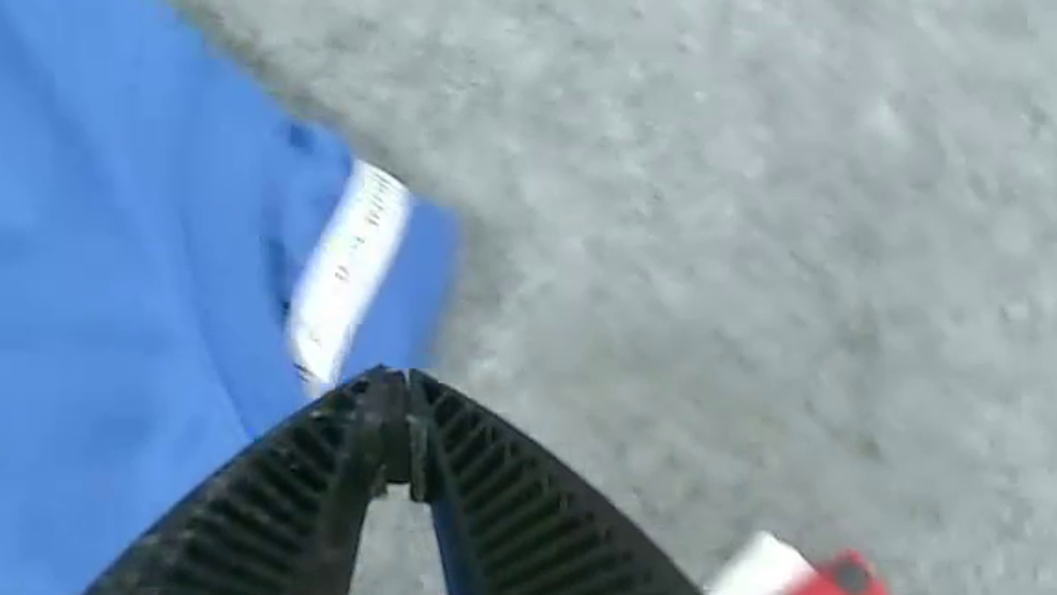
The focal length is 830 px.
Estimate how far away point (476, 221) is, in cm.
20.2
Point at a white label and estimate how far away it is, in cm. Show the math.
Location: (350, 258)
Opposite edges: (300, 369), (389, 175)
Apparent size = √((389 - 300)² + (369 - 175)²) = 213 px
Physical size ≈ 4.9 cm
Depth = focal length × physical size / apparent size = 830 × 4.9 / 213 = 19.1 cm
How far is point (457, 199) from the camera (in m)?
0.200
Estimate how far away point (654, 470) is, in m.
0.222
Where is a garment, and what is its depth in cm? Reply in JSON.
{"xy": [126, 249], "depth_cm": 18.8}
